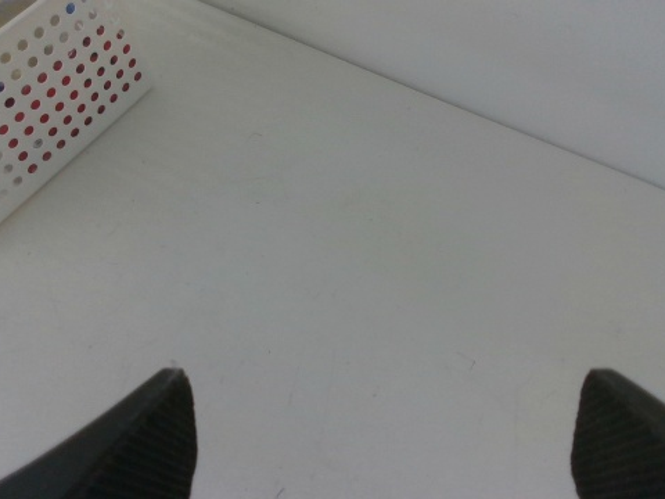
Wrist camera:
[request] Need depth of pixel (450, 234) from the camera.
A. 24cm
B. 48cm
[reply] B
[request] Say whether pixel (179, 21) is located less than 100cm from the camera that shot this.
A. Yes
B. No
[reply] A
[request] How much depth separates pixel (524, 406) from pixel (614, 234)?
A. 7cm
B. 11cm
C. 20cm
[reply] A
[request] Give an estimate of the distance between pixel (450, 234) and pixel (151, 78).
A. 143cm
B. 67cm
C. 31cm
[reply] C
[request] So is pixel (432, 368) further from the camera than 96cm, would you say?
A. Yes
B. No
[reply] B
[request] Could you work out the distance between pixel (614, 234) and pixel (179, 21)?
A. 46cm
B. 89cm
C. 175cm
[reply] A
